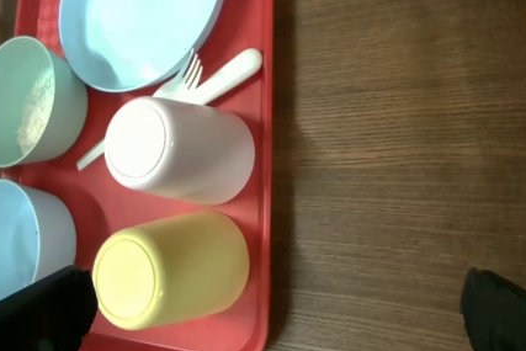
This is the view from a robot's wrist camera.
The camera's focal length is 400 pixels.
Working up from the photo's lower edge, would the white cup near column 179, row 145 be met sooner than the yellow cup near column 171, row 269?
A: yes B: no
B
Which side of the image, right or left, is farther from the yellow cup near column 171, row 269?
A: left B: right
B
